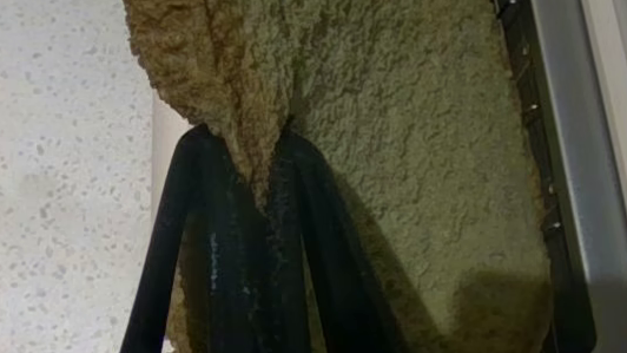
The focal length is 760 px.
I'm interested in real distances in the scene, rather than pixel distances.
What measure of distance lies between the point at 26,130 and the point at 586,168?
26.8 centimetres

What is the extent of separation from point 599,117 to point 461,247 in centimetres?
6.4

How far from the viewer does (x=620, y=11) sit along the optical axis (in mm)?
217

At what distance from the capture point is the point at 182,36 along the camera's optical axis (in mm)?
126

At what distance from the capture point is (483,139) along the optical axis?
0.17 metres

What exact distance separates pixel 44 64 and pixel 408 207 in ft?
0.93

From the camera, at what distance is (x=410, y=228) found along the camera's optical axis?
0.16 meters

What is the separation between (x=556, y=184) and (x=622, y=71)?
0.03m

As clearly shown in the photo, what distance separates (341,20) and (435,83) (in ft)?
0.09

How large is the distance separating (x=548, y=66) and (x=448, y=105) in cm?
5.8

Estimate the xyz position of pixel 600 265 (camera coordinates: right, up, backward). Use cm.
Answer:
(6.5, -2.1, -19.2)

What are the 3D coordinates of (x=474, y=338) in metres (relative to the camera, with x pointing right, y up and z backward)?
(0.032, -0.033, -0.165)

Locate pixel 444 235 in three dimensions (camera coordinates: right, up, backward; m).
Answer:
(0.026, -0.012, -0.162)

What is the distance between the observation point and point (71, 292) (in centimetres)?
34.1

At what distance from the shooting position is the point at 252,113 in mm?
127

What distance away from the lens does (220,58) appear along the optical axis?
0.13 m

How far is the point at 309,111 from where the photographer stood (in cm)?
14.1

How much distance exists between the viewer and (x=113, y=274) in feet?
1.13
